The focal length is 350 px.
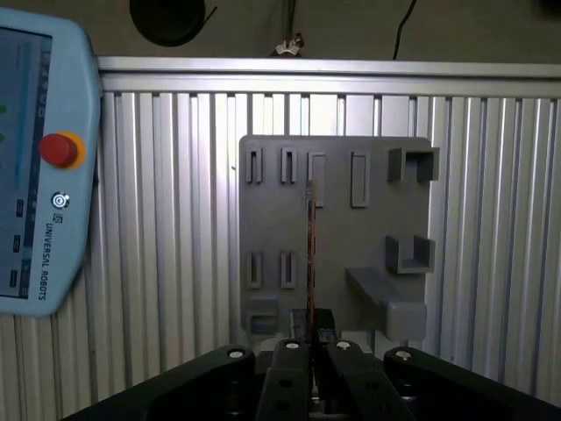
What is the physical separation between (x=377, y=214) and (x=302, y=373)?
302 millimetres

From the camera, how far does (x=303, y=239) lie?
0.38 m

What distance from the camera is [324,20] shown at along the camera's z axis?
113.2cm

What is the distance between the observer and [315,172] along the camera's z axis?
36.3 cm

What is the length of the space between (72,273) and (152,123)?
0.17 metres

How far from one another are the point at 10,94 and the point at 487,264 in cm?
53.0

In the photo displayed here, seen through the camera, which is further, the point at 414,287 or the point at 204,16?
the point at 204,16

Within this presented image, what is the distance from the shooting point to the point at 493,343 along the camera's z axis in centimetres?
40.3

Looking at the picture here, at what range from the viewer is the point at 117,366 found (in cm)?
38.7

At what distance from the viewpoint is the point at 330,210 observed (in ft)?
1.23

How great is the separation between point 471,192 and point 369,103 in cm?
15.2

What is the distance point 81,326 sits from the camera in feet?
1.25

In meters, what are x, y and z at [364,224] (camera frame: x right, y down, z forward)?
(0.090, 0.011, 0.377)

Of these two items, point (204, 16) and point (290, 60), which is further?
point (204, 16)

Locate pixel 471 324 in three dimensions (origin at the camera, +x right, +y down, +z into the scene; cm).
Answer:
(22.2, 12.9, 40.0)

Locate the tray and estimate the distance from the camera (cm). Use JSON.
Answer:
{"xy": [342, 241], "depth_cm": 37.8}

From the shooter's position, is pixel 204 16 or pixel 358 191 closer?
pixel 358 191

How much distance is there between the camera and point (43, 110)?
330mm
